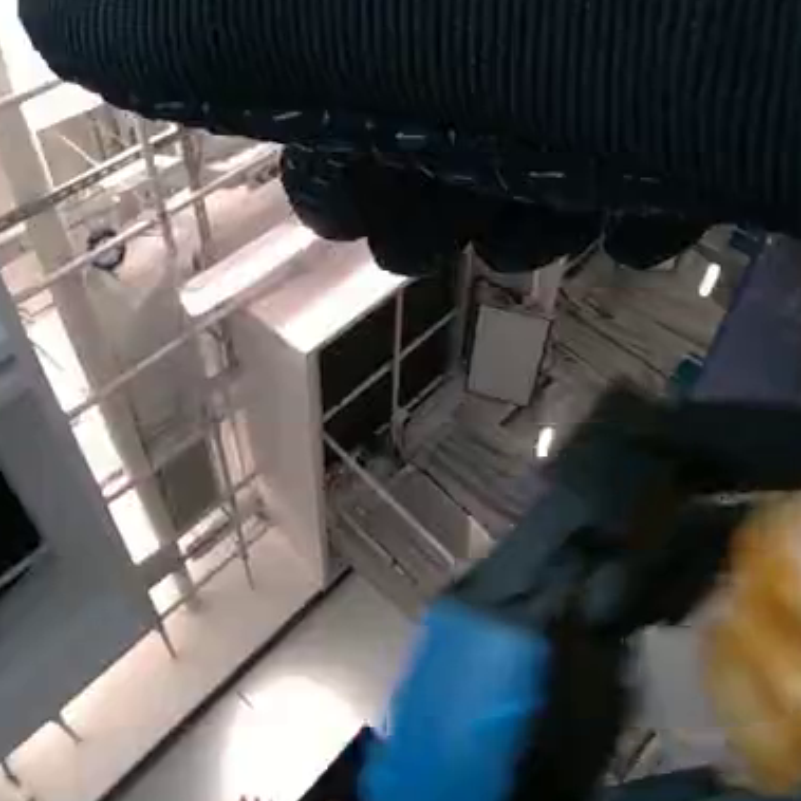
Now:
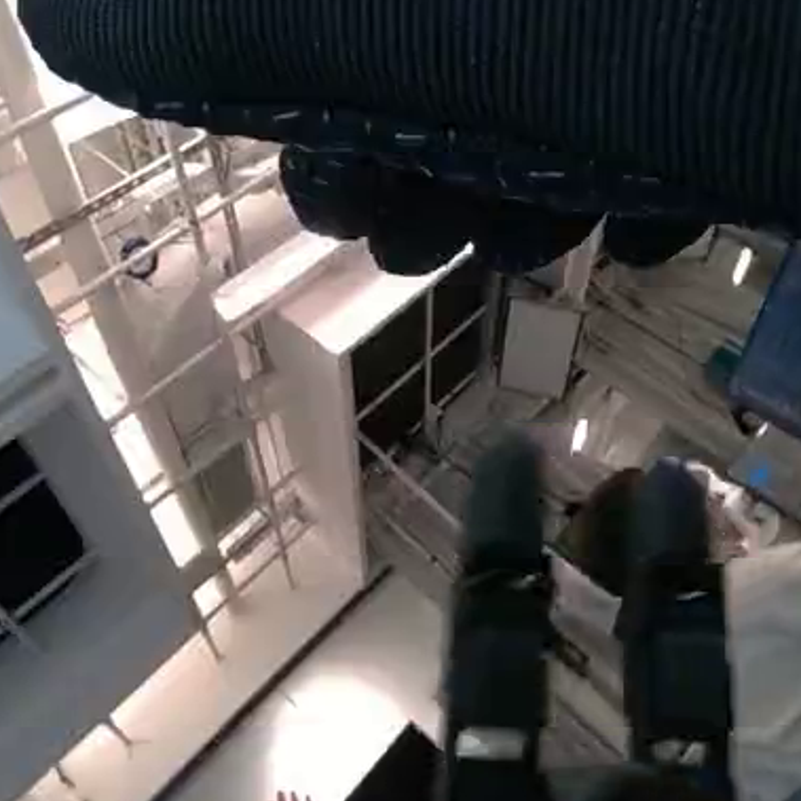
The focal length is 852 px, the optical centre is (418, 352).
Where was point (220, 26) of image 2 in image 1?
on the gripper
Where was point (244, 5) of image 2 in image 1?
on the gripper
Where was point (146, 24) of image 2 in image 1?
on the gripper
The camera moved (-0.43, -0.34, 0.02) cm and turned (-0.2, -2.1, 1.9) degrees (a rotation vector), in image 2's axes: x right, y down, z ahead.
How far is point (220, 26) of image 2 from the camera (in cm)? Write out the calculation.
In image 1: it moves with the camera, so can't triangulate
Estimated depth ≈ 7.8 cm
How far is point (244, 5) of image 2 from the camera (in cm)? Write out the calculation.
In image 1: it moves with the camera, so can't triangulate
Estimated depth ≈ 7.6 cm
